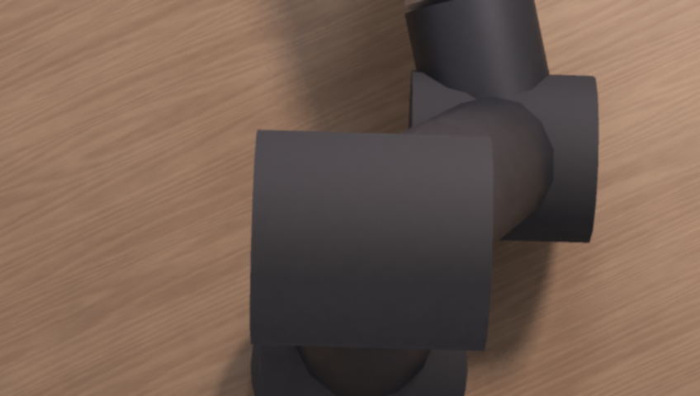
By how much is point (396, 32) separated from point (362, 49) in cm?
1.8

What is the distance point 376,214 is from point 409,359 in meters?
0.134

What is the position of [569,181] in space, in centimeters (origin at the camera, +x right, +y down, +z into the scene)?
(9.4, -0.7, 126.4)

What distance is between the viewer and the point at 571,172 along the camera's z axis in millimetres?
1263

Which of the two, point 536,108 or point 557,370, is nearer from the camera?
point 536,108

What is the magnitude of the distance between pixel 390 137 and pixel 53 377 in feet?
1.279

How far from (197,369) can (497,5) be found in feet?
0.731

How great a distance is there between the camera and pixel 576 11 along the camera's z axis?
1.372 m

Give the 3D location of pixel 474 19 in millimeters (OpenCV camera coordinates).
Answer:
(53, -77, 1270)

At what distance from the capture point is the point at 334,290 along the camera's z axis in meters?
0.982

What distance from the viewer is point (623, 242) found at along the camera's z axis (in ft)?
4.456

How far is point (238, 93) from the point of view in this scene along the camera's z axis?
1.366 m

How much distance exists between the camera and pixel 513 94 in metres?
1.272

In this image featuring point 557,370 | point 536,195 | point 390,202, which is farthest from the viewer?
point 557,370

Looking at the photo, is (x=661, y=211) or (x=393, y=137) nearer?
(x=393, y=137)

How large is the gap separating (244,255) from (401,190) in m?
0.380

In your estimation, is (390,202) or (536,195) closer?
(390,202)

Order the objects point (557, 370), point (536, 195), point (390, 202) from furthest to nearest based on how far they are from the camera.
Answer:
point (557, 370), point (536, 195), point (390, 202)

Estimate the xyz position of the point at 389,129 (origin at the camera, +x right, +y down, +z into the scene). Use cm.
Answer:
(1.8, -3.1, 136.4)

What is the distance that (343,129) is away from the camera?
1.364m

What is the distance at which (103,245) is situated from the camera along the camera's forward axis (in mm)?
1356

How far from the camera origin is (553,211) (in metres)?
1.271
